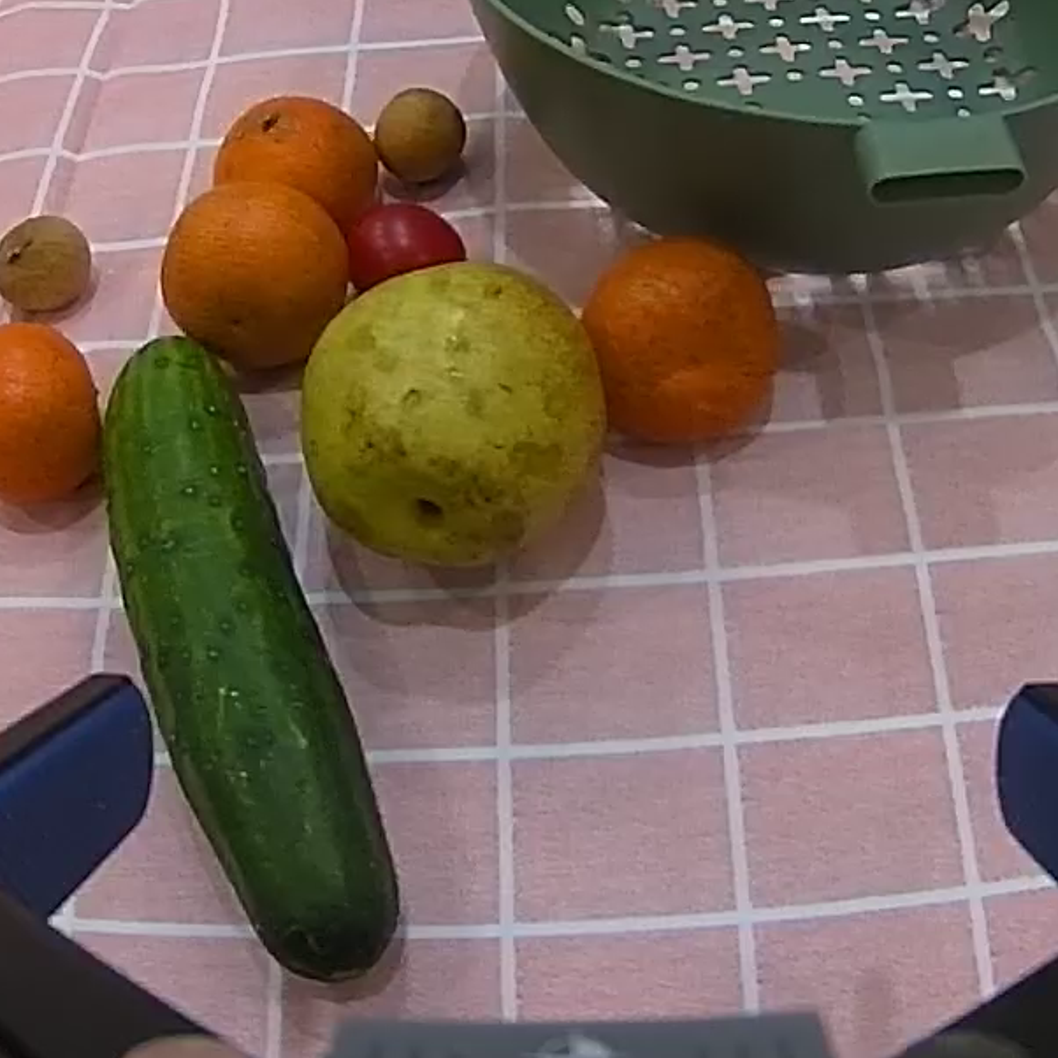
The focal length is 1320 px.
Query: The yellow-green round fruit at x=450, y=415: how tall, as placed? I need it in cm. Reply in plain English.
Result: The yellow-green round fruit at x=450, y=415 rises 6.2 cm from the tabletop.
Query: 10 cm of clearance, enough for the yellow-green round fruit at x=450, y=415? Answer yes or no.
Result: Yes.
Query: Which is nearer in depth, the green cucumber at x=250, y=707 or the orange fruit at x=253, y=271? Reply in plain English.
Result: Out of the green cucumber at x=250, y=707 and the orange fruit at x=253, y=271, closest to the camera is the green cucumber.
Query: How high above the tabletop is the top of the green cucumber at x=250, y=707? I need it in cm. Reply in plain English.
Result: Measured up from the tabletop, the highest point of the green cucumber at x=250, y=707 is at 3.6 cm.
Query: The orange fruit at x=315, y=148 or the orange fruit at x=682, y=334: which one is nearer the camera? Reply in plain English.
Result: Measured from the camera, the closer of the orange fruit at x=315, y=148 and the orange fruit at x=682, y=334 is the orange fruit at x=682, y=334.
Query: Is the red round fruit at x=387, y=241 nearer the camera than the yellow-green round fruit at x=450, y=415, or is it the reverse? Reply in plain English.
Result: Of the two, the red round fruit at x=387, y=241 and the yellow-green round fruit at x=450, y=415, the one nearest the camera is the yellow-green round fruit.
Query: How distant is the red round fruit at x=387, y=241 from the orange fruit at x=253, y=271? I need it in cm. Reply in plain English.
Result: The actual distance between the orange fruit at x=253, y=271 and the red round fruit at x=387, y=241 is close to 3.8 cm.
